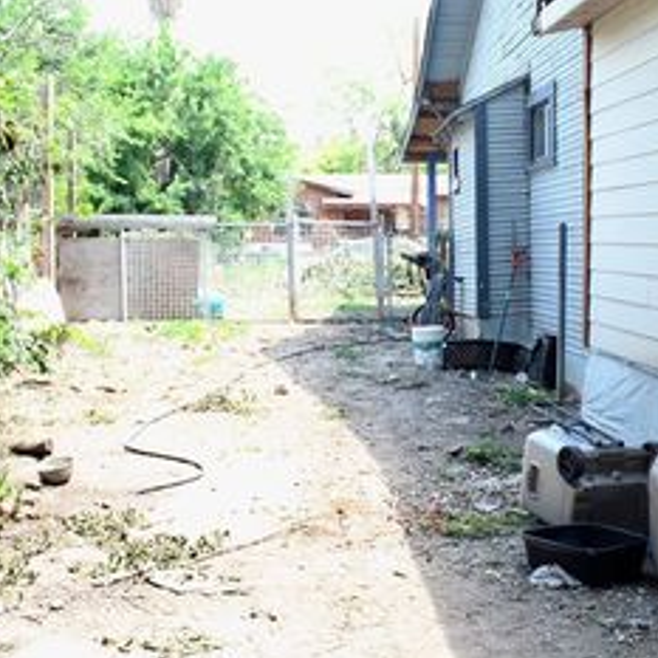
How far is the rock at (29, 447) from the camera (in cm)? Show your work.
Edge pixels: (10, 452), (54, 447)
Real span ≈ 31.3 cm
Apparent span = √((54 − 10)² + (452 − 447)²) = 44 px
Focal length ≈ 970 px
Depth = focal length × real span / apparent span = 970 × 31.3 / 44 = 690.0 cm
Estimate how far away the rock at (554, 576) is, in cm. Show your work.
Edge pixels: (528, 581), (579, 581)
Real span ≈ 23.7 cm
Apparent span = 579 − 528 = 51 px
Depth = focal length × real span / apparent span = 970 × 23.7 / 51 = 450.8 cm
